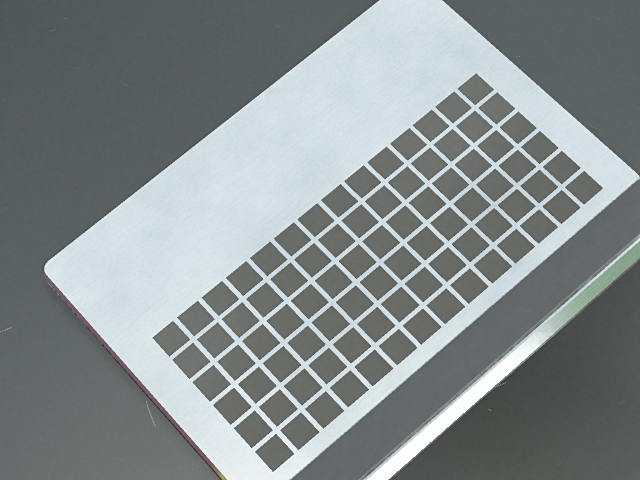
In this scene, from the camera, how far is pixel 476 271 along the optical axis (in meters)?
0.94

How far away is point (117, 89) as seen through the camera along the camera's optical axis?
103.0 centimetres

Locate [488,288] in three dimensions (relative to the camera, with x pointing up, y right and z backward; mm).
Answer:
(-29, 100, -939)

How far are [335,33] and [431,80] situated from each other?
0.236ft

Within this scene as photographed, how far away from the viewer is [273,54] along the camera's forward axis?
1032 millimetres

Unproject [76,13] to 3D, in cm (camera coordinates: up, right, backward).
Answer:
(15.1, -16.2, -105.8)

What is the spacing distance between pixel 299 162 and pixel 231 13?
0.422 feet

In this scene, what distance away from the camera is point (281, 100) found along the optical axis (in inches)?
39.51

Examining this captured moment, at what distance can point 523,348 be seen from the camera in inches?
28.97

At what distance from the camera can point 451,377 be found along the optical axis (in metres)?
0.79

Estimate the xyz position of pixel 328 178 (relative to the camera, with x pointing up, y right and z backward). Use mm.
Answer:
(38, 5, -978)

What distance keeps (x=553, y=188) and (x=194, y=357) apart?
9.42 inches

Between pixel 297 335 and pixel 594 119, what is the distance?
0.771 feet

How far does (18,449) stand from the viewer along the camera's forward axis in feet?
3.06

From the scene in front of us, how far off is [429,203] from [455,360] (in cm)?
15.5

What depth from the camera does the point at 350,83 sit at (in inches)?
39.56

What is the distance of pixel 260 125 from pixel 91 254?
133 millimetres

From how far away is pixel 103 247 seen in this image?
969 mm
